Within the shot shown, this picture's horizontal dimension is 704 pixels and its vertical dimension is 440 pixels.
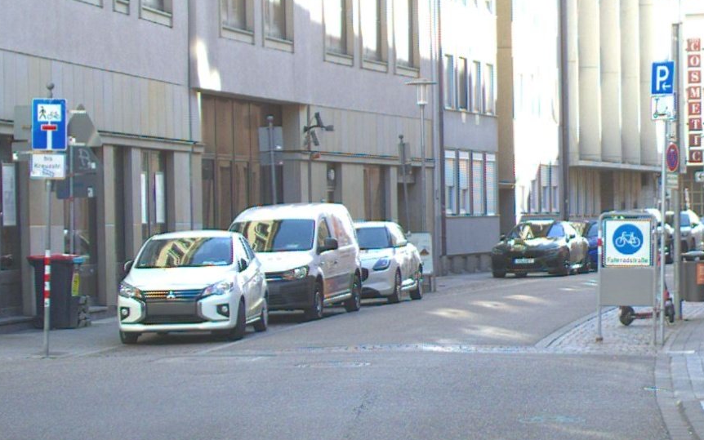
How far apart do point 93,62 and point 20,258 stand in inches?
177

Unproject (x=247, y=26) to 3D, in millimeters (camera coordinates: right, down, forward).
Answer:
(-1952, -3582, 52262)

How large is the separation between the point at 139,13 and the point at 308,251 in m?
4.95

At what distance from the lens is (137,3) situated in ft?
148

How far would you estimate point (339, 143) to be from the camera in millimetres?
58708

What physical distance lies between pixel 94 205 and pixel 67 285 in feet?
22.3

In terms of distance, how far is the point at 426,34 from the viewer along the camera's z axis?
66982 mm

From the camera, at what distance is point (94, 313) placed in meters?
40.1

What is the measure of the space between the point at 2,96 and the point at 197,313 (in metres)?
3.99

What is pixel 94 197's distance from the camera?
4109cm

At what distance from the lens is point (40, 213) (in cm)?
4009

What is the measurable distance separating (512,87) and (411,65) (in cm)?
1038

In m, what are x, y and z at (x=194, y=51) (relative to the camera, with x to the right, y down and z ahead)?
(-2.74, -2.92, 49.03)

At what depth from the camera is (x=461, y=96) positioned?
2742 inches

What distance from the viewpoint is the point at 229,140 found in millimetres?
51298

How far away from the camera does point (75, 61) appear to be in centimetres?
4139

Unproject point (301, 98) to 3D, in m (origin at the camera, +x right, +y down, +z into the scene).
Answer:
(-1.01, -2.42, 56.05)
